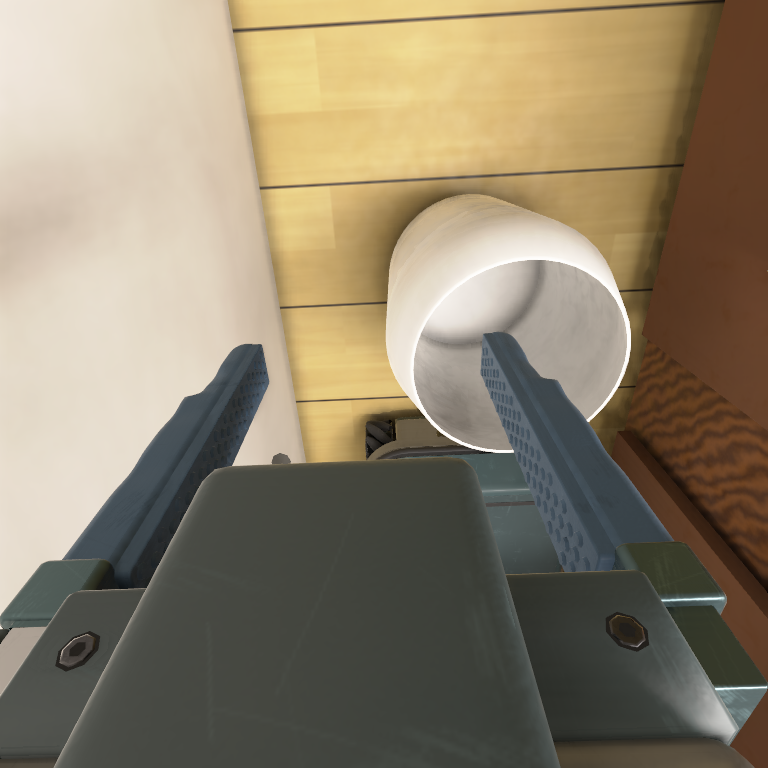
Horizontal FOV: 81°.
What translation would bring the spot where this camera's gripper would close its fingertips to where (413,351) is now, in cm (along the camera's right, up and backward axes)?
(4.1, 3.1, -39.1)

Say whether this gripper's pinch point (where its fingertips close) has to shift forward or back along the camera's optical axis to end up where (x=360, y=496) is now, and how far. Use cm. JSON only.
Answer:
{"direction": "back", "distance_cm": 12.3}

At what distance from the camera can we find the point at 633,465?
92.6cm

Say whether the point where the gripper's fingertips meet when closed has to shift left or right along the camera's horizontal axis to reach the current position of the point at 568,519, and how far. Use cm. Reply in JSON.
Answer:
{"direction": "right", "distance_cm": 4.1}

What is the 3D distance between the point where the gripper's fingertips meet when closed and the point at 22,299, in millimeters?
264

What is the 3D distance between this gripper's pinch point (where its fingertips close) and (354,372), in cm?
88.3

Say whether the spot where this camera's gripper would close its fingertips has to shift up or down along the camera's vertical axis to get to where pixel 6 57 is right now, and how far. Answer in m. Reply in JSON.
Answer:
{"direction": "up", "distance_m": 0.199}

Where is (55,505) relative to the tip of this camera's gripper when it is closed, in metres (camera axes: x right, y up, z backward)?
(-0.224, -0.094, -0.141)

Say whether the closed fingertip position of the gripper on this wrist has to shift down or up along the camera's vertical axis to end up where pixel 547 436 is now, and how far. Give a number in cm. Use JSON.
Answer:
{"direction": "down", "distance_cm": 2.2}

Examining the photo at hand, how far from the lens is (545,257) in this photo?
0.504 meters

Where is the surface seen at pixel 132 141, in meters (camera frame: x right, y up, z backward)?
(-0.240, 0.231, -0.425)

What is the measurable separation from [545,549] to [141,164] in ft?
3.220

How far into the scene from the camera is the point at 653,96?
0.785m

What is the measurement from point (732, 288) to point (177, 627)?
31.85 inches

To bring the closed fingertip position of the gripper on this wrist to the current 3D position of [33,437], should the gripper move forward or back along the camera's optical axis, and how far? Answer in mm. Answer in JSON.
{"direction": "forward", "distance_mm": 124}

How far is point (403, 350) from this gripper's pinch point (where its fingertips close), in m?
0.422

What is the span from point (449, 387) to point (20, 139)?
672mm

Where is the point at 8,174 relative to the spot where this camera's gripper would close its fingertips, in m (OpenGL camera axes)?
(-0.234, 0.123, -0.114)

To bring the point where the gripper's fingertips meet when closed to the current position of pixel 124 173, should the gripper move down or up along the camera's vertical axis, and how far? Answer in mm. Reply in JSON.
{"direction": "up", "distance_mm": 184}

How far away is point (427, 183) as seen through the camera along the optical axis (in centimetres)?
85.2
